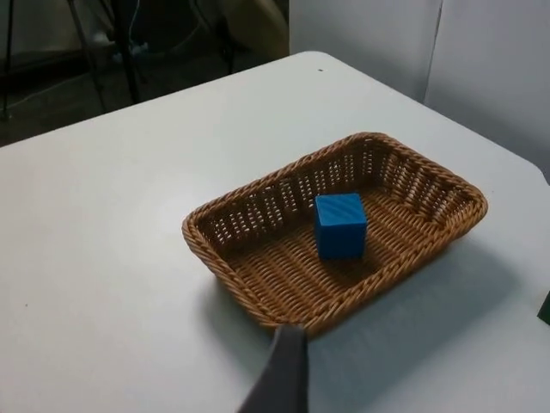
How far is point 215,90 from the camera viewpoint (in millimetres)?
900

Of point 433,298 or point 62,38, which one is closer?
point 433,298

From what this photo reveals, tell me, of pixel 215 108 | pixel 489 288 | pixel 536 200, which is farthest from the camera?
pixel 215 108

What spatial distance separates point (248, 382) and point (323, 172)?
0.279 m

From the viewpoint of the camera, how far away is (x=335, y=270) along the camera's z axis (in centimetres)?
57.0

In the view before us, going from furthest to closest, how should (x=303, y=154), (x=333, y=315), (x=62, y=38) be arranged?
1. (x=62, y=38)
2. (x=303, y=154)
3. (x=333, y=315)

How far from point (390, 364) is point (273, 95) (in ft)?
1.763

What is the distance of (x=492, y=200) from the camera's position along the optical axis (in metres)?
0.679

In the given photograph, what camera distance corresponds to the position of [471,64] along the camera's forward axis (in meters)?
0.817

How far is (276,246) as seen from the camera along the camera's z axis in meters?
0.599

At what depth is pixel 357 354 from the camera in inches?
19.71

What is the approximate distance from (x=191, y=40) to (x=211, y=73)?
278 mm

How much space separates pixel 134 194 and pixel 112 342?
234 mm

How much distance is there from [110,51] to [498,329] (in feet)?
8.316

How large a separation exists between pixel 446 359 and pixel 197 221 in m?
0.281

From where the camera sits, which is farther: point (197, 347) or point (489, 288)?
point (489, 288)

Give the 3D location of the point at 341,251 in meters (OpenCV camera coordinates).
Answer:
(0.074, 0.033, 0.574)

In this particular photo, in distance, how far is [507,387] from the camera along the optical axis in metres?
0.476

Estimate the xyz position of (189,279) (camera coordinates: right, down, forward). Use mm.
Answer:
(-92, 63, 572)

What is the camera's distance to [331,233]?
55.2cm

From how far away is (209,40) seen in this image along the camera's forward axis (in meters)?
2.824

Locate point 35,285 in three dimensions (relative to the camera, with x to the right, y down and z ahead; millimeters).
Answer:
(-255, 68, 566)

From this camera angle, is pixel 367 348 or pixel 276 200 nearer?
pixel 367 348
